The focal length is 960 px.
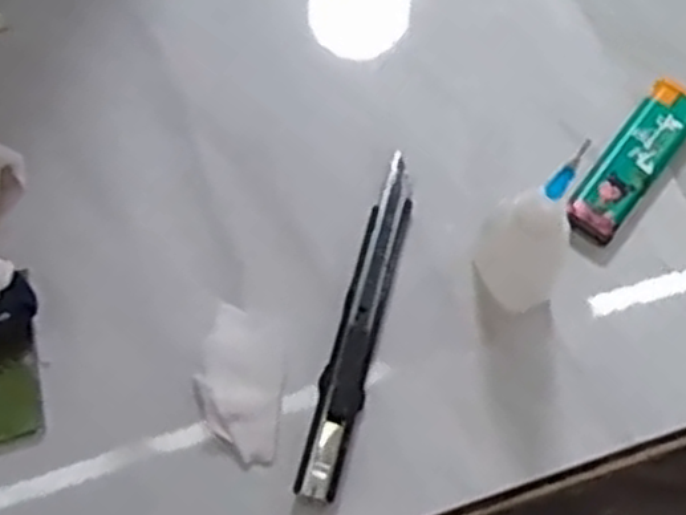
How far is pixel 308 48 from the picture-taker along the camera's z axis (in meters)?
0.41

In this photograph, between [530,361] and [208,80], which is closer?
[530,361]

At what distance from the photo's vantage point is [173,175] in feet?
1.28

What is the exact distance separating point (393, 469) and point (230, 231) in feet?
0.37

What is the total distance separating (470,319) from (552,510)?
267mm

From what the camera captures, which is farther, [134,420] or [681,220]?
[681,220]

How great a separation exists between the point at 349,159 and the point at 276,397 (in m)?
0.10

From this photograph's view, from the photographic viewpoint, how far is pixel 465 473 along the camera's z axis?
0.35m

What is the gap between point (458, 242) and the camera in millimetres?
385

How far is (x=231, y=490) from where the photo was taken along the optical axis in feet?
1.14

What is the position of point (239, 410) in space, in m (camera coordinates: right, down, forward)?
(-0.038, 0.056, 0.349)

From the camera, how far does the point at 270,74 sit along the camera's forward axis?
1.339 feet

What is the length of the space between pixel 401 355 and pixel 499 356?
0.122 feet

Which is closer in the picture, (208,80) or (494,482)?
(494,482)

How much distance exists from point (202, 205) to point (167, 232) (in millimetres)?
18

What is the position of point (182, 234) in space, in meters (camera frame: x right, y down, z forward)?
(-0.064, -0.009, 0.382)

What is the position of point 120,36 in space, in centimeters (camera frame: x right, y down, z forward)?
(-9.8, -9.7, 41.8)

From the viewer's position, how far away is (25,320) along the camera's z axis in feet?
1.16

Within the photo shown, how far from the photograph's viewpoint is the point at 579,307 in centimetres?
37.2

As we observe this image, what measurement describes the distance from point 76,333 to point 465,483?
0.16 m

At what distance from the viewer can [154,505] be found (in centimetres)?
34.5
